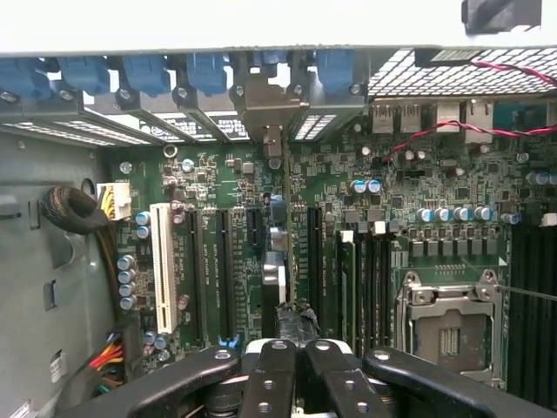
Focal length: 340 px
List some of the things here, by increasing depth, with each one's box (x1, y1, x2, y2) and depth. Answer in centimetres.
- blue plastic latch: [123, 55, 171, 98]; 10.8 cm
- blue plastic latch: [0, 58, 51, 100]; 10.8 cm
- blue plastic latch: [58, 57, 110, 96]; 10.8 cm
- blue plastic latch: [316, 50, 355, 94]; 10.9 cm
- blue plastic latch: [186, 52, 226, 96]; 11.0 cm
- black cable bundle: [42, 185, 109, 235]; 17.2 cm
- multicolored wire bundle: [98, 187, 115, 219]; 20.3 cm
- multicolored wire bundle: [90, 342, 124, 371]; 20.9 cm
- white power connector: [97, 182, 131, 221]; 21.6 cm
- white expansion slot: [150, 203, 178, 334]; 22.0 cm
- black expansion slot: [306, 207, 324, 321]; 23.0 cm
- black expansion slot: [246, 208, 264, 248]; 23.0 cm
- blue plastic latch: [218, 334, 240, 349]; 23.2 cm
- black expansion slot: [185, 211, 209, 343]; 23.2 cm
- black expansion slot: [215, 209, 236, 340]; 23.7 cm
- green motherboard: [110, 118, 557, 387]; 23.8 cm
- black expansion slot: [364, 233, 378, 351]; 23.8 cm

